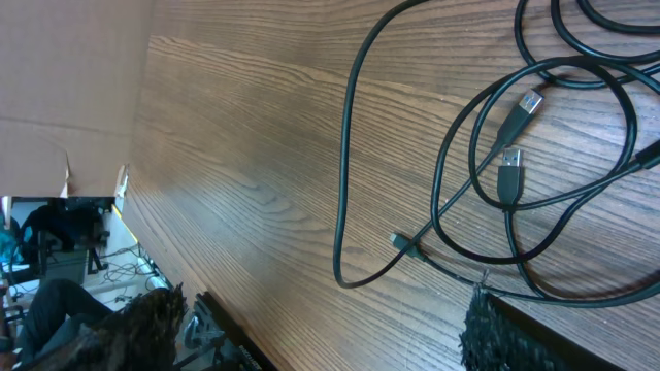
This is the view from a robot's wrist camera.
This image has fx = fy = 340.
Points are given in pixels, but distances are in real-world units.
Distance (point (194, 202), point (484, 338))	0.547m
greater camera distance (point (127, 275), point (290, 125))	point (127, 275)
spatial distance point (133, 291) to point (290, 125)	3.155m
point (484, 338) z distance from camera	0.086m
